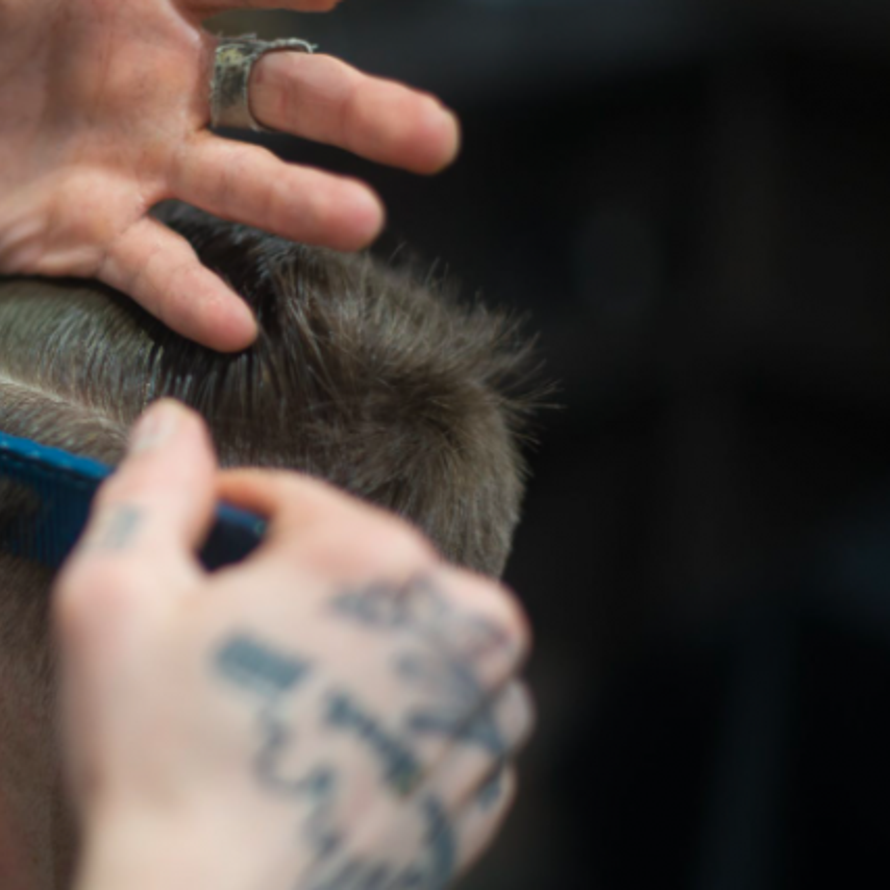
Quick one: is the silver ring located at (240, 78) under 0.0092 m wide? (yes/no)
No.
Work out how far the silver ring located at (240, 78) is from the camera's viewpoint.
Around 50.7 cm.
